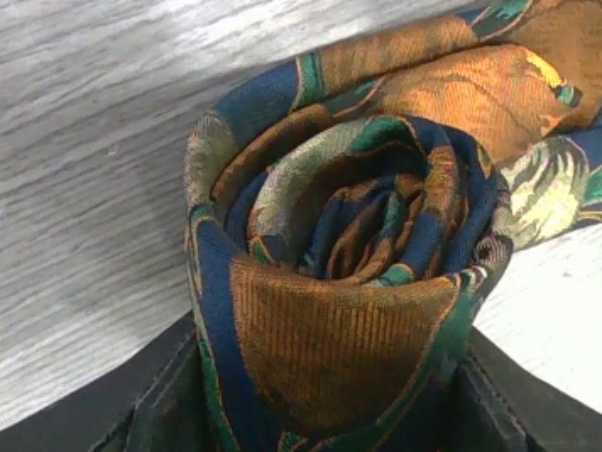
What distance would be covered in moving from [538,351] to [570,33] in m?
0.107

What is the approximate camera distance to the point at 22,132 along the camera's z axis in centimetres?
14.6

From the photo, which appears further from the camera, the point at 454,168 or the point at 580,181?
the point at 580,181

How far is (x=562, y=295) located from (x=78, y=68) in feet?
0.552

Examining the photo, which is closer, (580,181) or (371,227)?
(371,227)

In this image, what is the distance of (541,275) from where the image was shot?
229 millimetres

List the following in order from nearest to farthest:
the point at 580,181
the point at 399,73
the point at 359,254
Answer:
the point at 359,254 < the point at 399,73 < the point at 580,181

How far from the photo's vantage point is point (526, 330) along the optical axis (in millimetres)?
236

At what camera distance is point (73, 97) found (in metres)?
0.148

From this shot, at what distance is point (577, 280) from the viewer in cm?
23.9

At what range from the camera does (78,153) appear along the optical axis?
152 millimetres

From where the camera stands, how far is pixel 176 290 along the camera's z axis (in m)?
0.173

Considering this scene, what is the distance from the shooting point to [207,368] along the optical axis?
0.117 m

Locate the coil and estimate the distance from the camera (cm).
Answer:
(364, 244), 12.8 cm

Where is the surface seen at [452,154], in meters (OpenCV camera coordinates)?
(0.029, -0.014, 0.138)

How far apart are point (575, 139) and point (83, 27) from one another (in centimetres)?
13.2

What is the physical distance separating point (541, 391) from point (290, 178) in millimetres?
60

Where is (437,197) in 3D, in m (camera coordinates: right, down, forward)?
(0.024, -0.005, 0.130)
